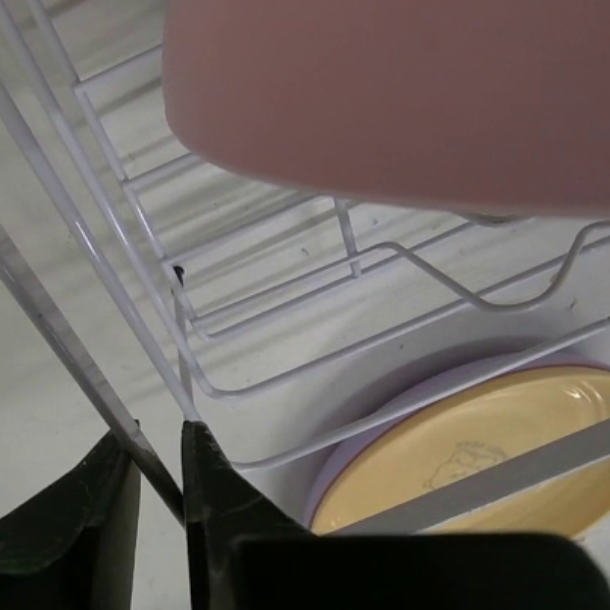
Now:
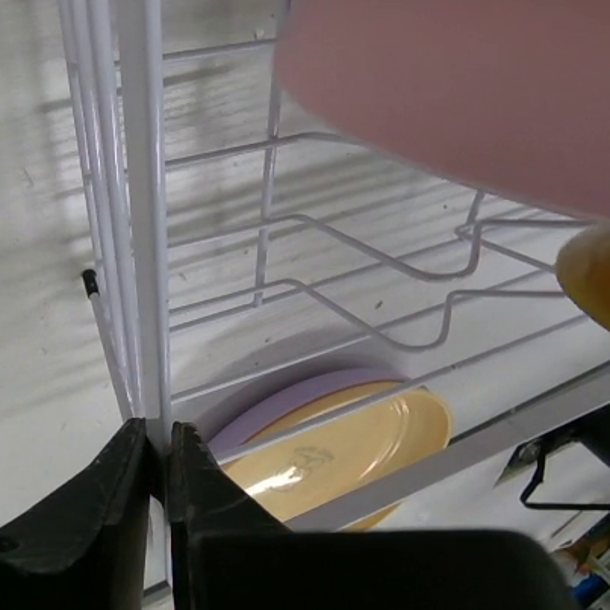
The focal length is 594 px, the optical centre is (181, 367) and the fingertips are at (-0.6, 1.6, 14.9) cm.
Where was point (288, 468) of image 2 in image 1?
[450, 467]
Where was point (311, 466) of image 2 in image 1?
[479, 465]
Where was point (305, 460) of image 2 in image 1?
[471, 458]
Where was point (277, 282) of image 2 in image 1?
[371, 248]
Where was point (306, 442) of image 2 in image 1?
[469, 436]
